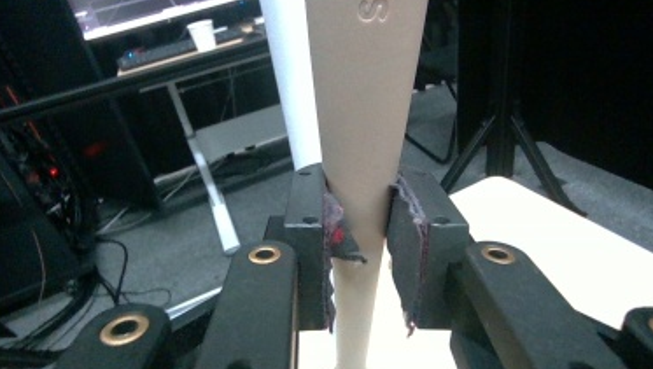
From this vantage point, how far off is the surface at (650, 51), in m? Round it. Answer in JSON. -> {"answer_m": 1.1}
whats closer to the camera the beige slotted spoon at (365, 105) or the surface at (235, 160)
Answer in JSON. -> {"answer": "beige slotted spoon at (365, 105)"}
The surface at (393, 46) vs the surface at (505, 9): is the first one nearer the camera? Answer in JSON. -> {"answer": true}
